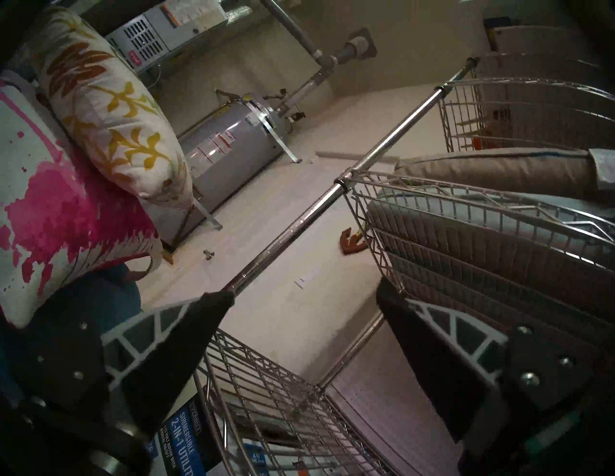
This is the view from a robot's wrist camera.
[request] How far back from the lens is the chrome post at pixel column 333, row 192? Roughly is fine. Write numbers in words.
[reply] Sixteen inches.
